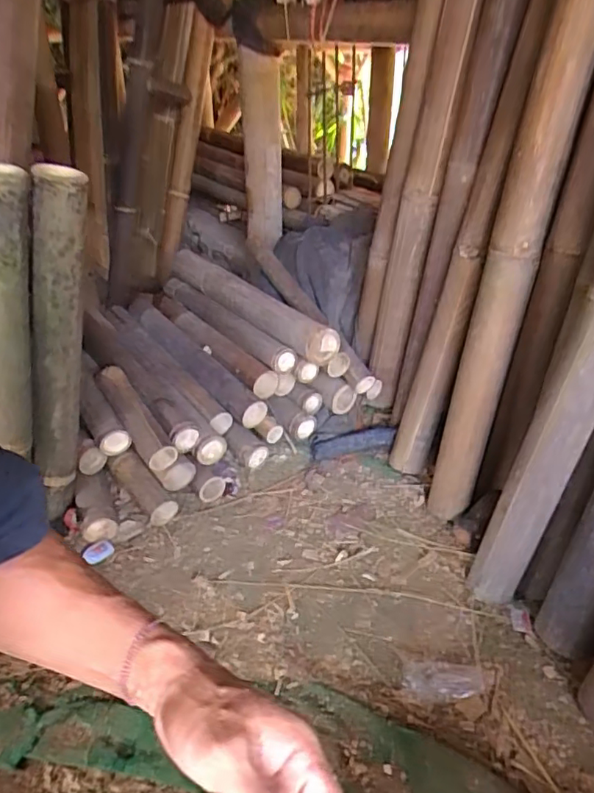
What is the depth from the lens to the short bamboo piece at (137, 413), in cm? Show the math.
Edge pixels: (100, 369), (168, 468)
Real size parallel to the image plane ≈ 22.4 cm
Size in the image = √((168 − 100)² + (468 − 369)²) = 120 px
Focal length ≈ 550 px
Depth = focal length × real size ÷ size in the image = 550 × 22.4 ÷ 120 = 102.7 cm
